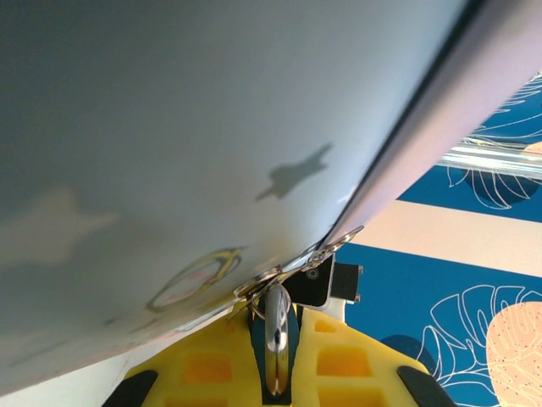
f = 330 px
Query: What's the depth of the small silvery padlock at 275,335 in this frame? (Unit: cm) Number only.
Result: 6.8
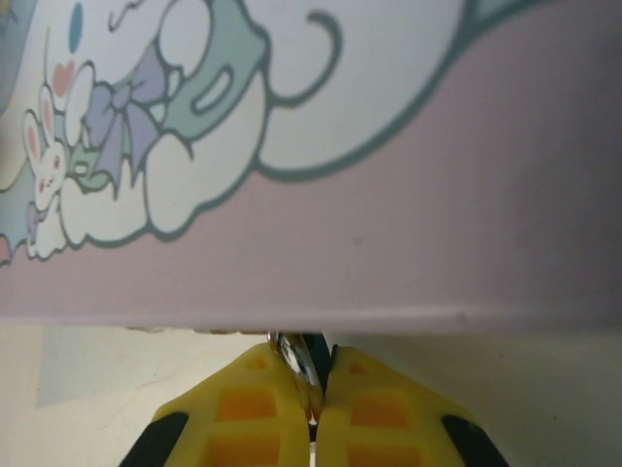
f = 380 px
Query: What's the depth of the spot at pixel 429,367 in this frame? (Unit: cm) Number only.
Result: 9.4
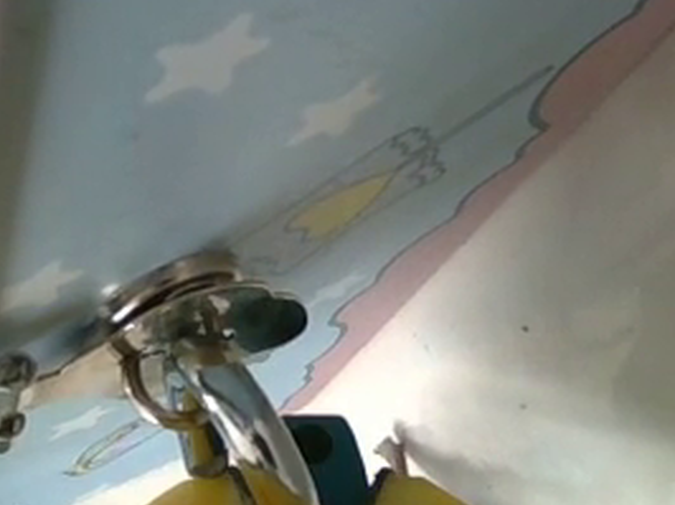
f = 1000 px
Query: What's the depth of the silver shackle at 234,414 in this frame? (Unit: cm) Number only.
Result: 8.4
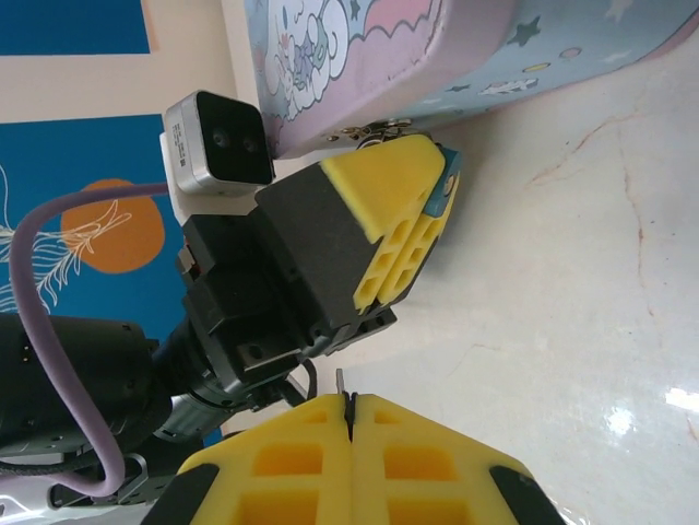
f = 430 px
Query: What's the depth of the spot at pixel 523,370 in this frame? (Unit: cm) Number only.
Result: 18.1
